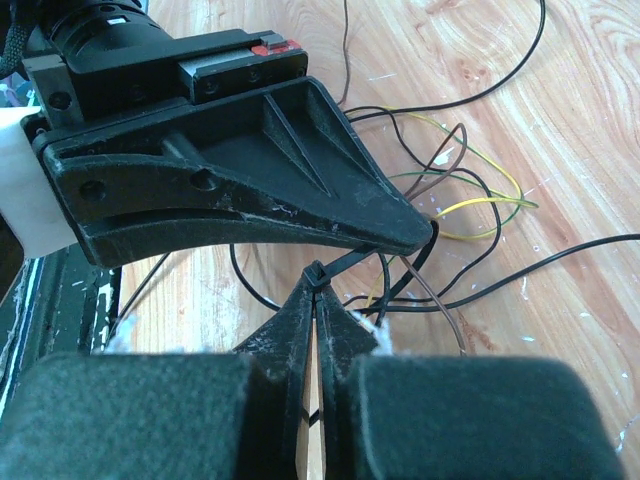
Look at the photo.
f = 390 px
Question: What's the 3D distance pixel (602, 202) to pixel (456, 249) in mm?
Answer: It comes to 84 millimetres.

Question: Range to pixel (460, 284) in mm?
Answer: It's 209 millimetres away.

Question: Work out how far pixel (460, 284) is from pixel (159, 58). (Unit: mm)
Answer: Estimated: 175 millimetres.

